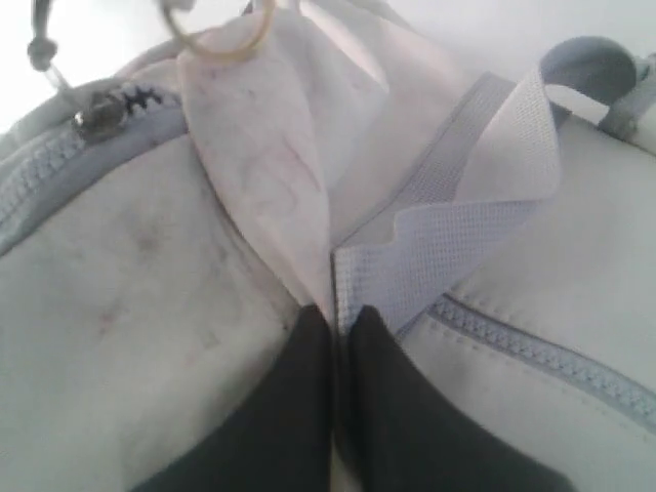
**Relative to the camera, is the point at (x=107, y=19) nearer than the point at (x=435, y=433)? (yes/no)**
No.

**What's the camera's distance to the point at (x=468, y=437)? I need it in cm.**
6.6 centimeters.

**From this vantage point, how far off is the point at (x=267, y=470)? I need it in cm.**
6.1 centimeters.

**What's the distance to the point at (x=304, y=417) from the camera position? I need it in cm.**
7.4 centimeters.

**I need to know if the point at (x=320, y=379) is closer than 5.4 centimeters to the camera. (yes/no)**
No.

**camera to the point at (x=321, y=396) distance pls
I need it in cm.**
8.0 centimeters.

